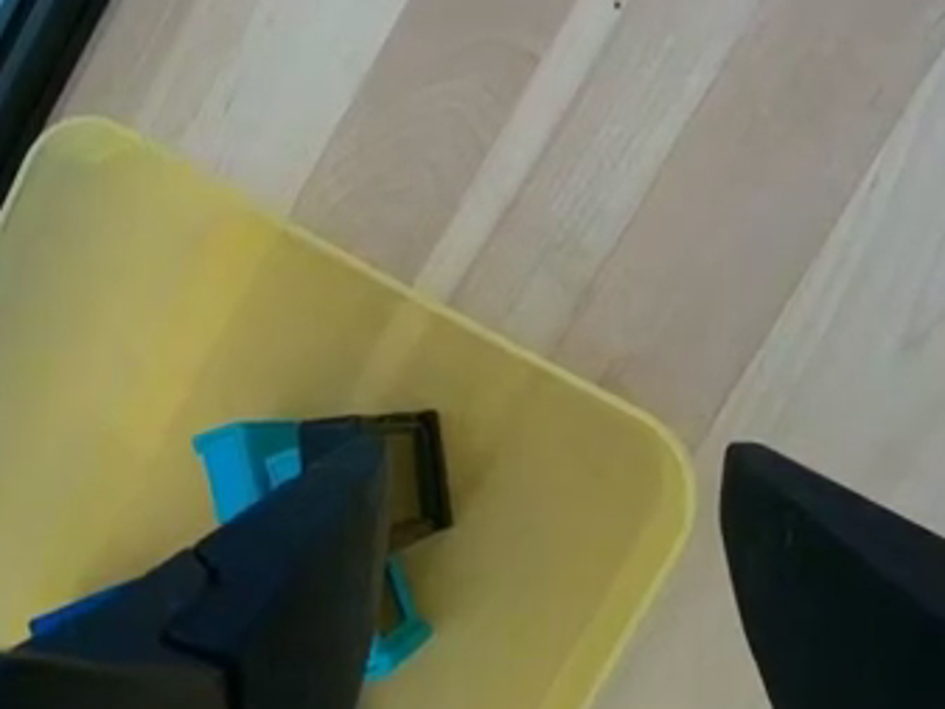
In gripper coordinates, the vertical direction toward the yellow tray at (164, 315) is down.
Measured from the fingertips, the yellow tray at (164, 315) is 216 mm away.
